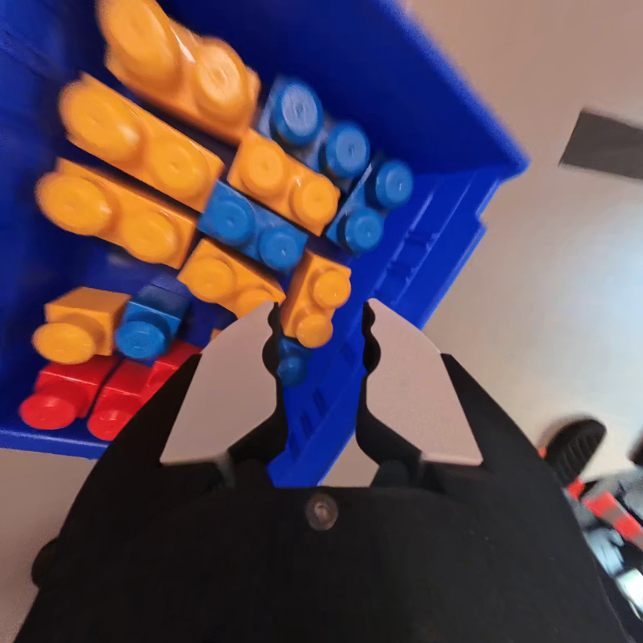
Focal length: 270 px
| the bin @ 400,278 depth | 18.1 centimetres |
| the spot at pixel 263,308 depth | 11.8 centimetres |
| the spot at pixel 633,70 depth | 24.9 centimetres |
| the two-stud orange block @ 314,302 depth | 19.1 centimetres |
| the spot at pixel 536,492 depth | 5.6 centimetres |
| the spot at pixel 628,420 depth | 54.6 centimetres |
